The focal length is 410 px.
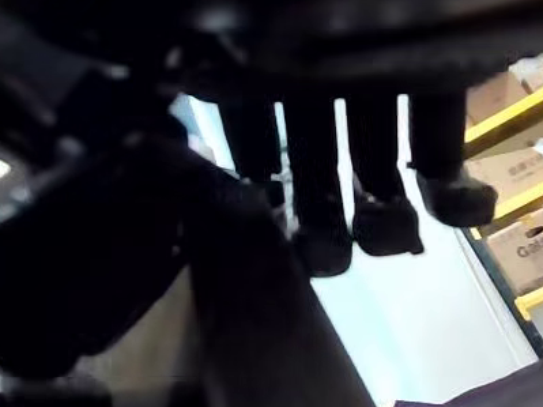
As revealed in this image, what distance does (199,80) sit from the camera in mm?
71

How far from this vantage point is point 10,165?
0.093 m

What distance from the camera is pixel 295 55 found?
0.200 feet

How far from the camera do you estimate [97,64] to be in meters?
0.090

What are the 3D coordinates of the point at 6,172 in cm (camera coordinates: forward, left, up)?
(9.2, 5.7, 0.7)

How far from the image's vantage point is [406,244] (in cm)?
14.2

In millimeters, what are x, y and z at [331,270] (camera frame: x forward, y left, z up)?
(137, -21, -23)

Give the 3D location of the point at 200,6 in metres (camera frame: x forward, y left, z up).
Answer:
(0.054, 0.009, 0.026)

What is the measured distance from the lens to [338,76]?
6.6 centimetres

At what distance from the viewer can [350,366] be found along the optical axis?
0.080m

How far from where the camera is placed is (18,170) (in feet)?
0.304

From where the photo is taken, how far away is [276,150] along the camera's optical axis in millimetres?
127
